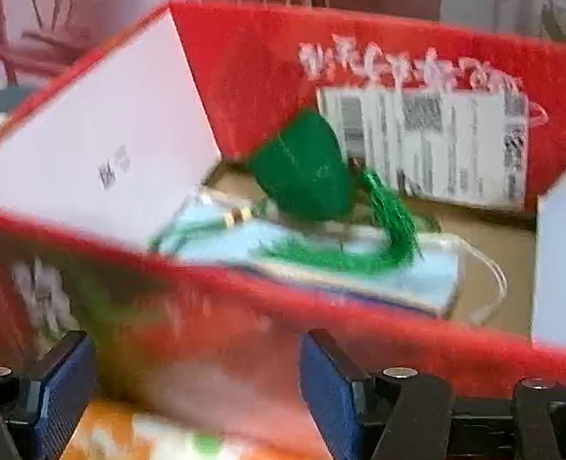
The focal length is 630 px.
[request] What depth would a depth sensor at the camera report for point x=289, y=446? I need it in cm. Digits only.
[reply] 23.3
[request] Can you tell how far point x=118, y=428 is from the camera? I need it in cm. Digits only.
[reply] 23.8
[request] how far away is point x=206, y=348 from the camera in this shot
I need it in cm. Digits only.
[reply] 21.4
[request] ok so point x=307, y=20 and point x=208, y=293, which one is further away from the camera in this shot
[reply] point x=307, y=20
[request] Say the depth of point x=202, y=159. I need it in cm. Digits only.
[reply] 43.0
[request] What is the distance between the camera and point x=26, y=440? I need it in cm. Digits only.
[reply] 8.5
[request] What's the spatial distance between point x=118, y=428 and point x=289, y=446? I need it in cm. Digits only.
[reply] 6.7
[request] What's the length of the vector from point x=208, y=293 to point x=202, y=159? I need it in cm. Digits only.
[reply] 24.5
